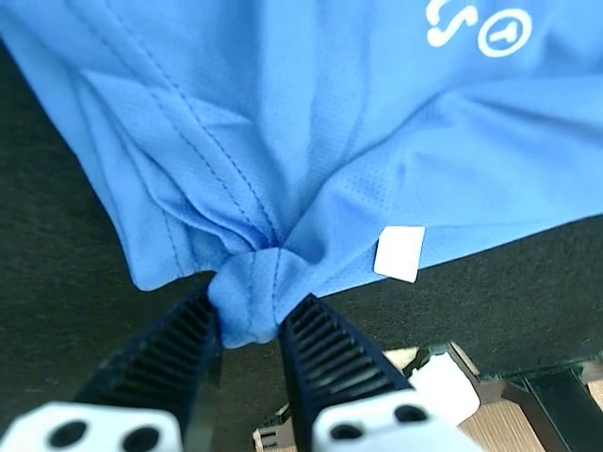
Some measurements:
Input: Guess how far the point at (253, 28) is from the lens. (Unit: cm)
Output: About 9.7 centimetres.
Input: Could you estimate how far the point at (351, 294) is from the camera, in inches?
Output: About 7.1 inches.
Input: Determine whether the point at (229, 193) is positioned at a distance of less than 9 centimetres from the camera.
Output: No.
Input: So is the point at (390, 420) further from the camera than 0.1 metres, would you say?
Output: No.
